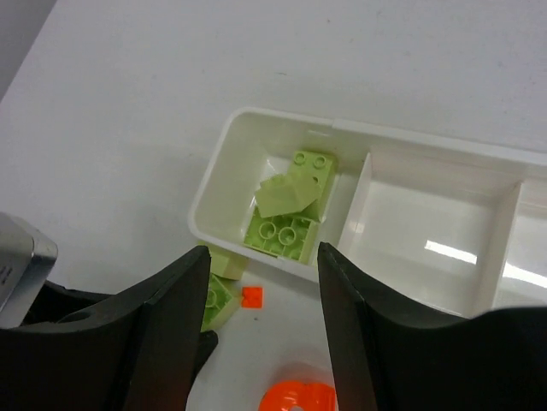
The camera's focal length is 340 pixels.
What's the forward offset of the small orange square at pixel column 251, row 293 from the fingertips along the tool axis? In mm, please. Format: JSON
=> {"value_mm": 37}
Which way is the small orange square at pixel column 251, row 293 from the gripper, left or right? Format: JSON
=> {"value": "left"}
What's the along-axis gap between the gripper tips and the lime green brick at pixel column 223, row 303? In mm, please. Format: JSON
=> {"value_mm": 26}
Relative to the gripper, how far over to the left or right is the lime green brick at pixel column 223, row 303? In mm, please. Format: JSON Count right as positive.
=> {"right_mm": -33}
